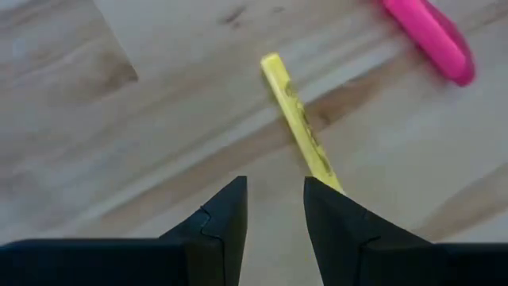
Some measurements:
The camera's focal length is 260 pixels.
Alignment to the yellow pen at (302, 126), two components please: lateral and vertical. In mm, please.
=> 12 mm to the right, then 21 mm up
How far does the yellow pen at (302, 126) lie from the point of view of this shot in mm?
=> about 126 mm
